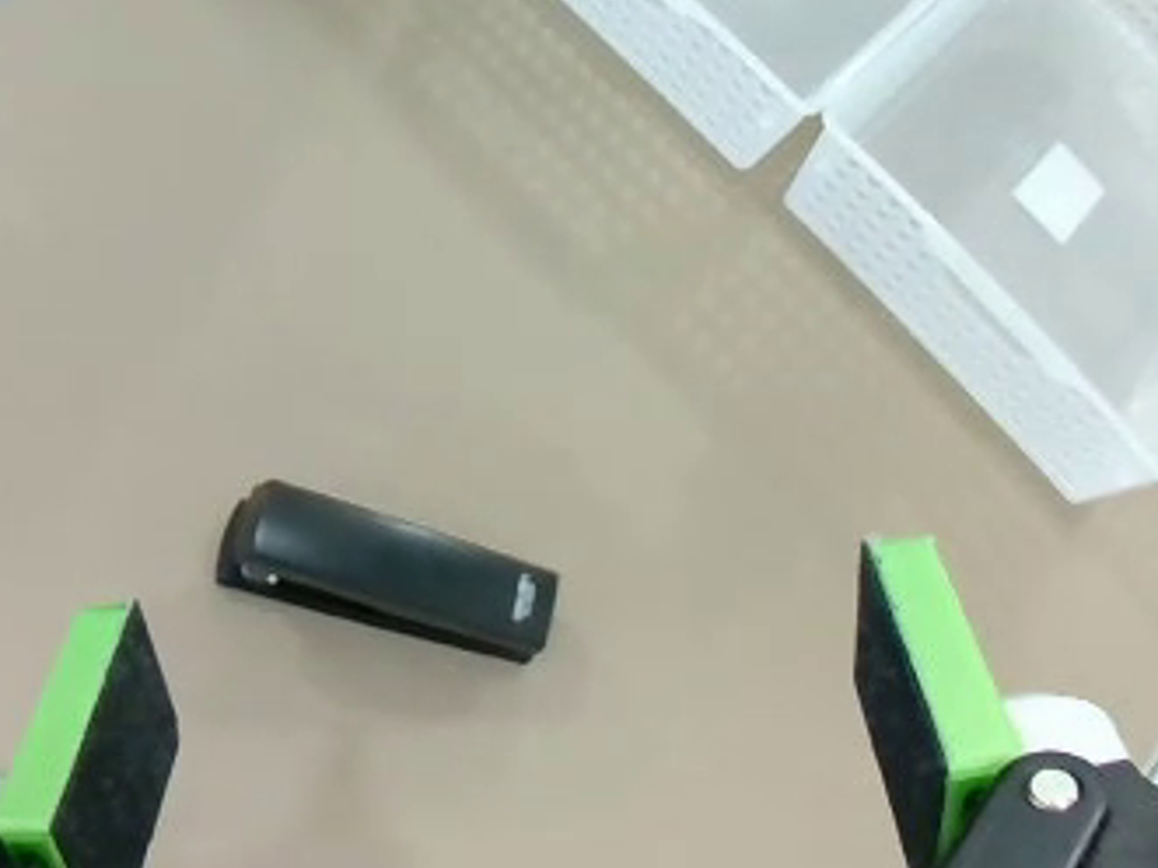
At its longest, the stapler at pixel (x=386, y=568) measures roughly 12 centimeters.
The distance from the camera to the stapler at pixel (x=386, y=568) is 41 centimeters.
